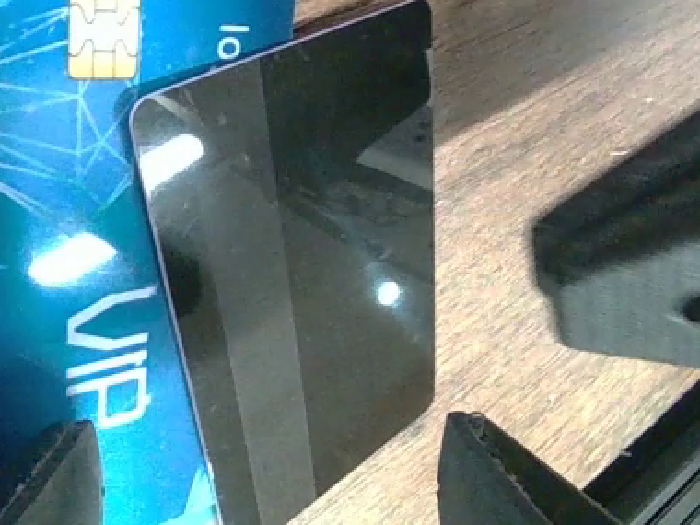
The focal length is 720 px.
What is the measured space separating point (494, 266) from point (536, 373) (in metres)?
0.045

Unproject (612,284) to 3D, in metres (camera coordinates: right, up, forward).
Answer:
(0.033, -0.003, 0.096)

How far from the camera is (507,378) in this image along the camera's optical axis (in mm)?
178

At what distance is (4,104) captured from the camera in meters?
0.072

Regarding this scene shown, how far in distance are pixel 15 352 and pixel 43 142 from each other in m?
0.026

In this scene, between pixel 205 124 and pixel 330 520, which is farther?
pixel 330 520

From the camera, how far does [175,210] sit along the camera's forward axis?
0.297ft

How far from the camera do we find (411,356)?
0.477 ft

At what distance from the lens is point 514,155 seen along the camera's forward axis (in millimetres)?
143

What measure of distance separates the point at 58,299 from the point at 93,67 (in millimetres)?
29

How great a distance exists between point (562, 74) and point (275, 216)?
0.231 feet

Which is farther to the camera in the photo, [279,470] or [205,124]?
[279,470]

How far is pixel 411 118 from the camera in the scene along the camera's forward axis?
0.384ft

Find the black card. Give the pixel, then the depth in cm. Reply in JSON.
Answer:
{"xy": [297, 304], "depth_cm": 11.5}

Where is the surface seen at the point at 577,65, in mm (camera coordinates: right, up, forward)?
(44, 39, 143)

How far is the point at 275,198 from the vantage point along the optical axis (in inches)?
4.04

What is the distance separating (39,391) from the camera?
0.291 ft

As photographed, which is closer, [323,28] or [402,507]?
[323,28]
